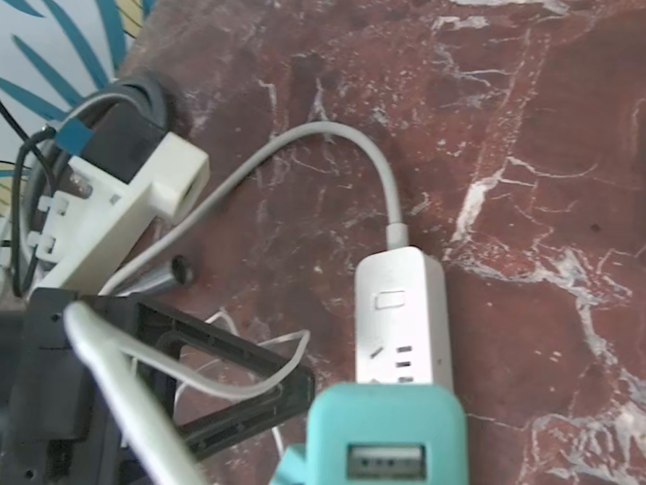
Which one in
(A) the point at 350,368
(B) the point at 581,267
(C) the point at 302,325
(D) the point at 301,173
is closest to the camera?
(B) the point at 581,267

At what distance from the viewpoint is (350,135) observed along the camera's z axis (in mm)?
309

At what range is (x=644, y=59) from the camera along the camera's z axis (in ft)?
0.725

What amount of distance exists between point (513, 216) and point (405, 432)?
0.191 meters

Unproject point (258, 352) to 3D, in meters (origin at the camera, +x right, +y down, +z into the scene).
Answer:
(-0.025, 0.042, 0.208)

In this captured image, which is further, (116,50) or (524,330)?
(116,50)

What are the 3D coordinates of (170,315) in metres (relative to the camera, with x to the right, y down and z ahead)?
(-0.056, 0.026, 0.194)

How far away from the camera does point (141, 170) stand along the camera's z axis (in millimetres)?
225

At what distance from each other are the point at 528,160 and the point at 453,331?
9.2cm

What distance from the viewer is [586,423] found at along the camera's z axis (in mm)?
196

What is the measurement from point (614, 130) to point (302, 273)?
0.637 feet

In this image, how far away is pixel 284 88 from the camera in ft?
1.258

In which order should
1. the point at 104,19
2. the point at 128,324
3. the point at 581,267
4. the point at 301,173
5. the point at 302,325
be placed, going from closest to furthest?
the point at 128,324 < the point at 581,267 < the point at 302,325 < the point at 301,173 < the point at 104,19

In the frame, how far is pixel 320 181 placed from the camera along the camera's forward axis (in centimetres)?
33.2

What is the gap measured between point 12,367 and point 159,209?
0.257 feet

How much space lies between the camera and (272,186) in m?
0.359

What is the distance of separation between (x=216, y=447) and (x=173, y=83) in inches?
14.88

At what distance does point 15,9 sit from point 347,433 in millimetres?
633

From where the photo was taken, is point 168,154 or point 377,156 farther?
point 377,156

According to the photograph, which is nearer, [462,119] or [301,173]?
[462,119]

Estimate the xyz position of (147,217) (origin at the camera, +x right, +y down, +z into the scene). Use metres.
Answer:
(-0.078, -0.011, 0.232)

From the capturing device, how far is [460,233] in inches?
10.10

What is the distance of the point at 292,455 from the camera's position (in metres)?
0.252
